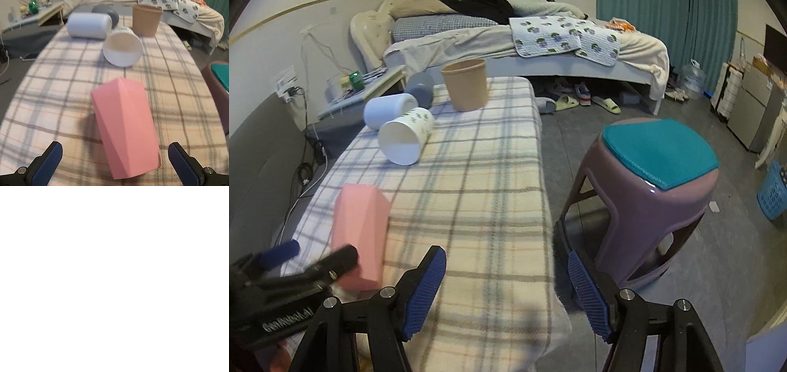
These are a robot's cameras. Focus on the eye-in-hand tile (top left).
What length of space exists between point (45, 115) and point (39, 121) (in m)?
0.013

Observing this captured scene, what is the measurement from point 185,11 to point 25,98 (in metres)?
1.462

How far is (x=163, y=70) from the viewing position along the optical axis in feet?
0.836

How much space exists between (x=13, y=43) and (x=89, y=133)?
0.778 metres

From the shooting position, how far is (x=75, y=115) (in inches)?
7.14

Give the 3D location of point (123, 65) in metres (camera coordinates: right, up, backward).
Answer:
(0.019, 0.054, -0.251)

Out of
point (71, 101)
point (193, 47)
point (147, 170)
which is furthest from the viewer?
point (193, 47)

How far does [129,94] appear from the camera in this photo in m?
0.129

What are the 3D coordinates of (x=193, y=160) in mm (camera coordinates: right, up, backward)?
(56, -46, -69)

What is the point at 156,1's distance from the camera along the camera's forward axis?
3.258 ft

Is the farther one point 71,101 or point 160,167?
point 71,101

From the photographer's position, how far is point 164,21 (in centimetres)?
114.2

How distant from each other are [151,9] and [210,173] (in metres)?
0.416

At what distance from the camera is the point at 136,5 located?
326mm

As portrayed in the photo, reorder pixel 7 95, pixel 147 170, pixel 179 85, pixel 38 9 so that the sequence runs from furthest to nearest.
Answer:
pixel 38 9
pixel 7 95
pixel 179 85
pixel 147 170

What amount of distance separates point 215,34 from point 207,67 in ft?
4.035

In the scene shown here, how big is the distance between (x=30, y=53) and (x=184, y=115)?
0.797 m

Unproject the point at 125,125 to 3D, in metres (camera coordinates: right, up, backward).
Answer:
(0.010, -0.030, -0.116)

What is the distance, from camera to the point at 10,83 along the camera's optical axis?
48.7cm

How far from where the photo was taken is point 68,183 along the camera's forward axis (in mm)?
120

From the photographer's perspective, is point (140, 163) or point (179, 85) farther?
point (179, 85)

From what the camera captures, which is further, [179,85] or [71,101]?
[179,85]

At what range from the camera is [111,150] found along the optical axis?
11.4 centimetres
